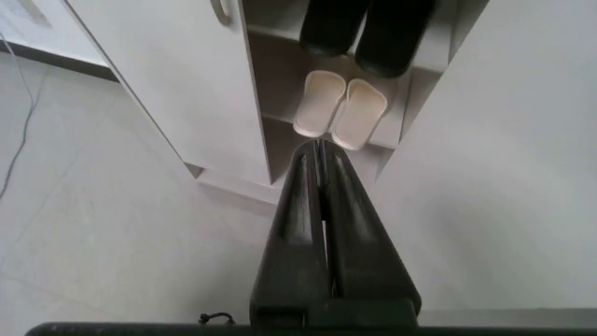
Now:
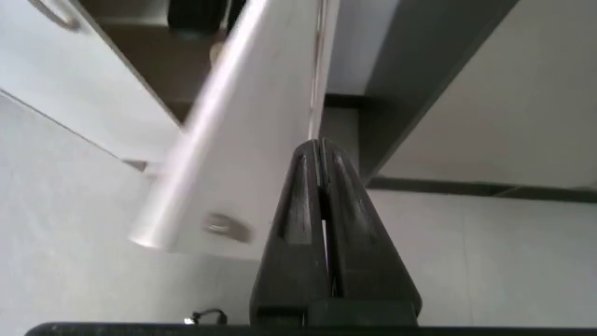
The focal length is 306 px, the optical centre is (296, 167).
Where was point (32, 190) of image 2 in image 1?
[94, 176]
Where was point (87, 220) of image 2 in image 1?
[137, 214]
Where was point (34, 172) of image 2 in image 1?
[101, 159]
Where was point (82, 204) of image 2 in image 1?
[137, 198]
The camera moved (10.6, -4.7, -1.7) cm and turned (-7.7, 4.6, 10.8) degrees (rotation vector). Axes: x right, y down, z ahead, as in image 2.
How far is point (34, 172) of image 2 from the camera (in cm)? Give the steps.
Match in image 1: (101, 159)
Lens distortion: small
With the camera's turn undone = (101, 159) rotated by (7.7, -4.6, -10.8) degrees = (62, 158)
Shift in x = 62 - 34 = 28 px
Pixels from centre = 62 - 296 = -234 px
Depth = (focal length * move right - pixels from centre * move ahead) / shift = (306 * 10.6 - (-234) * (-1.7)) / 28 = (3243.6 - 397.8) / 28 = 2845.8 / 28 = 101.6 cm
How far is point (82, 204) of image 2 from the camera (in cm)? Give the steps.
Match in image 1: (137, 198)
Lens distortion: small
With the camera's turn undone = (137, 198) rotated by (7.7, -4.6, -10.8) degrees = (112, 190)
Shift in x = 112 - 82 = 30 px
Pixels from centre = 112 - 296 = -184 px
Depth = (focal length * move right - pixels from centre * move ahead) / shift = (306 * 10.6 - (-184) * (-1.7)) / 30 = (3243.6 - 312.8) / 30 = 2930.8 / 30 = 97.7 cm
